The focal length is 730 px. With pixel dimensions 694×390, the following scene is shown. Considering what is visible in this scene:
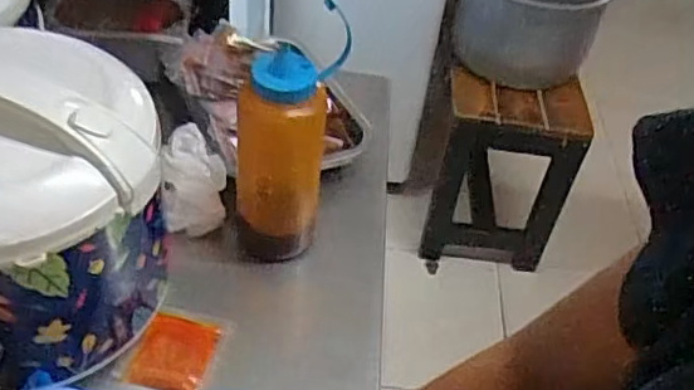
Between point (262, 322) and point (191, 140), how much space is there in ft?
0.75

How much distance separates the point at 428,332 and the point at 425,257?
0.18 meters

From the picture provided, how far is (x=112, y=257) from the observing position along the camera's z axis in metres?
0.56

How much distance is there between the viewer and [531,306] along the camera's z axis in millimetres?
1748

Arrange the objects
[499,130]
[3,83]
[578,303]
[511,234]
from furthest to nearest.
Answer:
1. [511,234]
2. [499,130]
3. [3,83]
4. [578,303]

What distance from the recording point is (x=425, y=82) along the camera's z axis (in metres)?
1.81

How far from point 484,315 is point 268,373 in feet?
3.83

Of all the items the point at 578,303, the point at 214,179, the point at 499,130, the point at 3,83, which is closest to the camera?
the point at 578,303

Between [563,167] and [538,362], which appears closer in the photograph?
[538,362]

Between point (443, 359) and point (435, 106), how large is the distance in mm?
614

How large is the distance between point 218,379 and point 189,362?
34mm

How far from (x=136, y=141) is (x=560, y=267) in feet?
4.56

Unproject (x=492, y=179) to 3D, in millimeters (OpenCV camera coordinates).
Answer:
(317, -35, 1607)

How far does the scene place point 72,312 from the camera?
56.6 centimetres

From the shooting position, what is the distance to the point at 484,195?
161.8 centimetres

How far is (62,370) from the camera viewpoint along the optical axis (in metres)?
0.60

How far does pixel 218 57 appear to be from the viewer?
35.09 inches

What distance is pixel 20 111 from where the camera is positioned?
52.1 centimetres

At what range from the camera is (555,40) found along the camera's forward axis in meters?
1.78

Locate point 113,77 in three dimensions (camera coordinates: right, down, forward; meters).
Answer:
(-0.198, -0.100, 0.616)

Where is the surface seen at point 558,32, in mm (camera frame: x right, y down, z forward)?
(514, -396, 1776)

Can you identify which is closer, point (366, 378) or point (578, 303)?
point (578, 303)

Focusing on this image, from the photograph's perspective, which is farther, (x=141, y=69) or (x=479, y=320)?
(x=479, y=320)
